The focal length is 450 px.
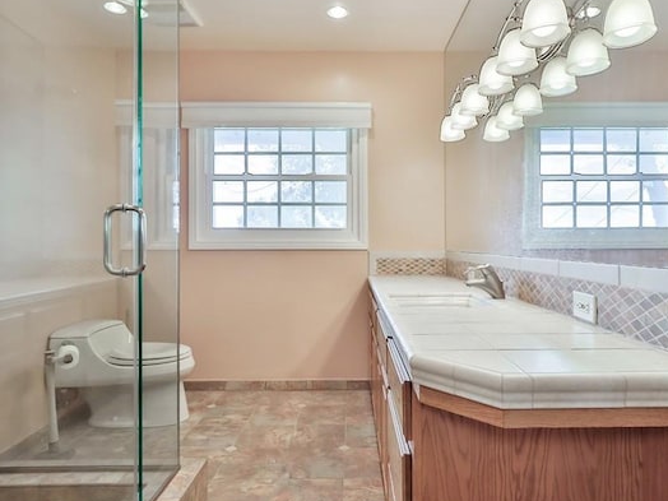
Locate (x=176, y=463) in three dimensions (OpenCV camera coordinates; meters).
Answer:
(-0.62, 0.84, 1.80)

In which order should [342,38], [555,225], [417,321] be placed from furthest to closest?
[342,38], [555,225], [417,321]

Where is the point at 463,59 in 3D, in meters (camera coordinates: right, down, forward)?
(0.79, -1.16, 2.70)

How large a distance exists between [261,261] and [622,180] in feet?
8.05

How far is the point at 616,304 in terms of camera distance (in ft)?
4.07

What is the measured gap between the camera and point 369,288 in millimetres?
3106

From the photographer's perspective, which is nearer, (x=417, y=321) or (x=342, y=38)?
(x=417, y=321)

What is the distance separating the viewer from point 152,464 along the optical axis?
1.65 meters

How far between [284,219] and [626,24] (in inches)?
99.0

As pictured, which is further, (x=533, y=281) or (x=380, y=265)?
(x=380, y=265)

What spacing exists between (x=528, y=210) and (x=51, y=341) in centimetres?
226

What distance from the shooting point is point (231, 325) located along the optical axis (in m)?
3.32

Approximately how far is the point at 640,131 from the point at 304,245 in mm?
2348

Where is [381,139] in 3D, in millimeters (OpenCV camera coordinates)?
(353, -808, 3272)

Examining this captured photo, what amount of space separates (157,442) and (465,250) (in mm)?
1979

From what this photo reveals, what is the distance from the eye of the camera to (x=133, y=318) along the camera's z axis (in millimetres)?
1785

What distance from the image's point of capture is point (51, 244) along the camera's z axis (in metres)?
2.34

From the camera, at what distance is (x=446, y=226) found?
324 centimetres

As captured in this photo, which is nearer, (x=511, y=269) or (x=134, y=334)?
(x=134, y=334)

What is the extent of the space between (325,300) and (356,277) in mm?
280

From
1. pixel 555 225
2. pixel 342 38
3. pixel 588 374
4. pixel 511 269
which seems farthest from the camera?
pixel 342 38

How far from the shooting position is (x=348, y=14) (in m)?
2.76

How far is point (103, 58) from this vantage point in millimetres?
2464
